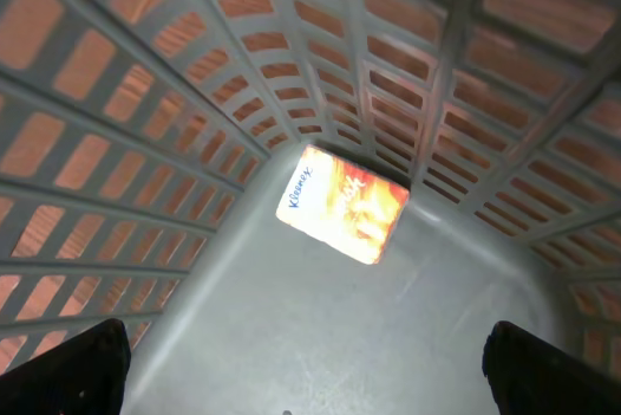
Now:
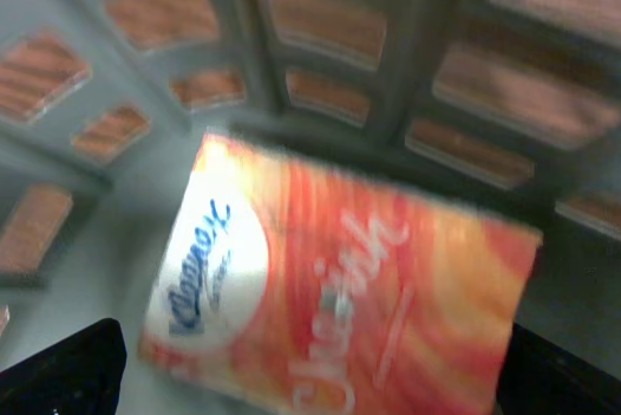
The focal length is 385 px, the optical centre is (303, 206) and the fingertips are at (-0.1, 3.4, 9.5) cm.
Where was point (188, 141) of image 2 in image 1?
[299, 145]
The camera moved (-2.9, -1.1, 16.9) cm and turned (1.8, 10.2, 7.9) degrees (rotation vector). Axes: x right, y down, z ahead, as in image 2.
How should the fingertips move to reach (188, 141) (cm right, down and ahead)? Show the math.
Match in image 1: (299, 145)
Lens distortion: small, but there's too little parallax to triangulate reliably
Estimated depth: about 9.9 cm
Right of the camera = (x - centre x) * depth / focal length = (188 - 303) * 9.9 / 385 = -3.0 cm
Down from the camera = (y - centre y) * depth / focal length = (141 - 206) * 9.9 / 385 = -1.7 cm
Offset = (right, down, depth) - fingertips = (-3.0, -1.7, 9.9) - (-0.1, 3.4, 9.5) = (-2.9, -5.1, 0.4) cm
Is that point where the fingertips would close? no
